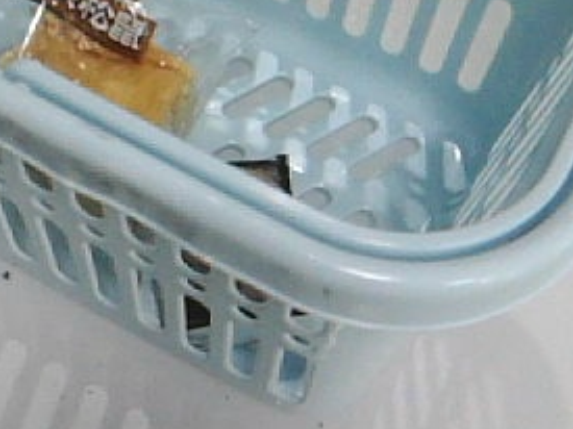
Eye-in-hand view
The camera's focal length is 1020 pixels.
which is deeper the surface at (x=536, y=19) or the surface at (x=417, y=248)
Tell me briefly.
That would be the surface at (x=536, y=19).
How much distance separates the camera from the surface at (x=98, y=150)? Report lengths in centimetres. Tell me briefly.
That's 23.7 centimetres.
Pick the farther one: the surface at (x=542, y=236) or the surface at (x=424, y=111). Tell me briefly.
The surface at (x=424, y=111) is deeper.
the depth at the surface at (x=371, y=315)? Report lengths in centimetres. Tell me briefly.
23.5 centimetres from the camera.
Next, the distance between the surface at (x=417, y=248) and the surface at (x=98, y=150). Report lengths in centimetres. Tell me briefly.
7.7 centimetres or so.
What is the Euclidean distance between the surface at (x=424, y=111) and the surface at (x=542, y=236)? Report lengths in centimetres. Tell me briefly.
About 24.3 centimetres.
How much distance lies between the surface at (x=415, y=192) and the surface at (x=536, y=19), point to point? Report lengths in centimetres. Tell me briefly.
It comes to 9.1 centimetres.
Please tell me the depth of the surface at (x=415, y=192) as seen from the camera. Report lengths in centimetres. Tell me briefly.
Close to 45.6 centimetres.
